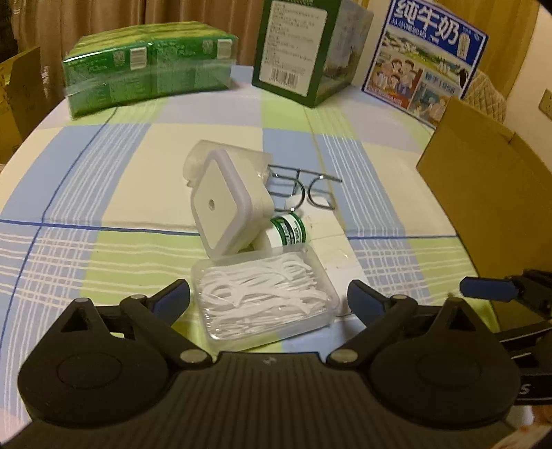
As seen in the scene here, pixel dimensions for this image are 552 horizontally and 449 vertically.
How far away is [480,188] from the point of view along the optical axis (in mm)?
219

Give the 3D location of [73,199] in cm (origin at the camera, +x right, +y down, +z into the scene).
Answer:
(-19.0, -2.0, 19.6)

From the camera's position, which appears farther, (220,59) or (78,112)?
(220,59)

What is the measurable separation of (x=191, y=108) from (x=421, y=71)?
1.570 ft

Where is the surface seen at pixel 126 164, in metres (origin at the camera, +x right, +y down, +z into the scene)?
(-0.152, -0.059, 0.238)

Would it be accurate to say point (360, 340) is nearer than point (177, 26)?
Yes

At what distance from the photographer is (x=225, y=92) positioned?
0.381m

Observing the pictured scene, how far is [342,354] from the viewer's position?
0.200 ft

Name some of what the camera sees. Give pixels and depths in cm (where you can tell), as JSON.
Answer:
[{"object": "white square plug-in light", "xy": [224, 207], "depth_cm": 16.5}, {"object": "wire hook rack", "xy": [304, 190]}, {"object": "green-labelled little bottle", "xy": [288, 230], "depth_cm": 18.7}]

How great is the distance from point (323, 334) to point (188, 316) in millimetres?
92

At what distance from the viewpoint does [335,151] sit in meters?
0.317

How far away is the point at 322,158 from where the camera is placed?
301mm

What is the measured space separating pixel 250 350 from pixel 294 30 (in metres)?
0.412

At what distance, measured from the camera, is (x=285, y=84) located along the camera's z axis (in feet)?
1.270

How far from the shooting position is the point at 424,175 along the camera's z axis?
12.57 inches

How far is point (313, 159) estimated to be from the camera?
0.296 meters

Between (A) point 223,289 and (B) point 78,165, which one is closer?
(A) point 223,289

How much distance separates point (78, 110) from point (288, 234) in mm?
347
